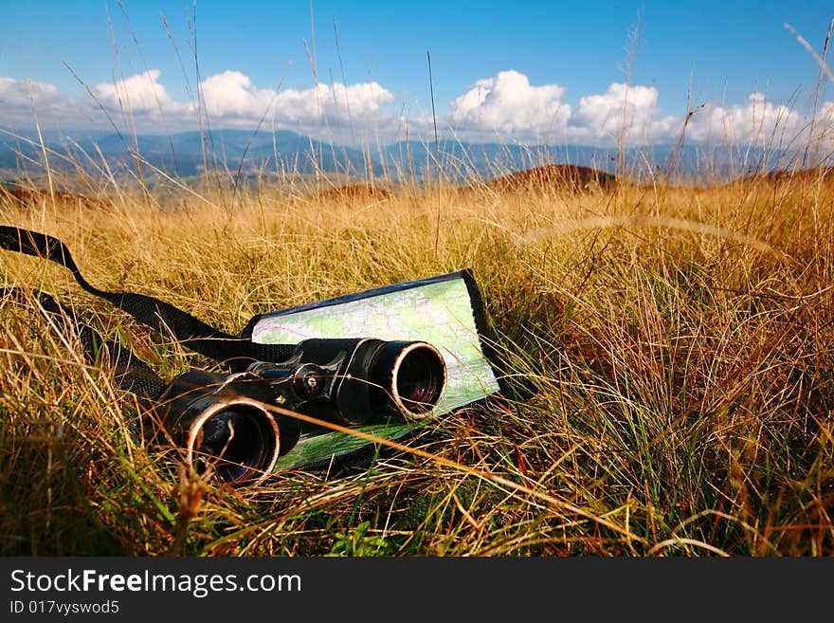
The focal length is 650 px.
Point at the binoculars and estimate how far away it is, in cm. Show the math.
Pixel: (297, 386)
Endpoints: (169, 431), (444, 363)
Span in pixels = sqrt((444 - 169)^2 + (431 - 363)^2) = 283 px
Actual span ≈ 18.5 cm
Depth = focal length * actual span / span in pixels = 650 * 18.5 / 283 = 42.5 cm
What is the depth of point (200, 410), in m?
0.348
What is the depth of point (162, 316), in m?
0.524
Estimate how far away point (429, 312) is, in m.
0.571
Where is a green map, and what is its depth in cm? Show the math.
Pixel: (391, 322)
Endpoints: (255, 341), (475, 328)
Span in pixels = sqrt((475 - 255)^2 + (341 - 328)^2) = 220 px
Actual span ≈ 18.9 cm
Depth = focal length * actual span / span in pixels = 650 * 18.9 / 220 = 55.8 cm
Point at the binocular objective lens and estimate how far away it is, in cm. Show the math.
Pixel: (237, 444)
Endpoints: (226, 481), (248, 408)
Span in pixels = sqrt((248 - 226)^2 + (481 - 408)^2) = 76 px
Actual span ≈ 4.6 cm
Depth = focal length * actual span / span in pixels = 650 * 4.6 / 76 = 39.3 cm
